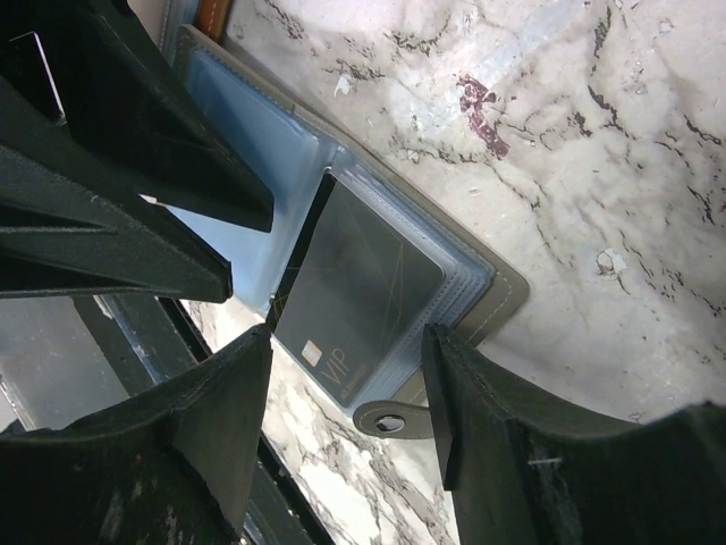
- At what distance from the camera does the black card at x=356, y=286 appear in inches? Just the number.
= 6.3
- What is the lateral distance, with direction, from the gripper tips to the black card at x=356, y=286 in inches? Just the number. Use signs: + is right.
= +0.1
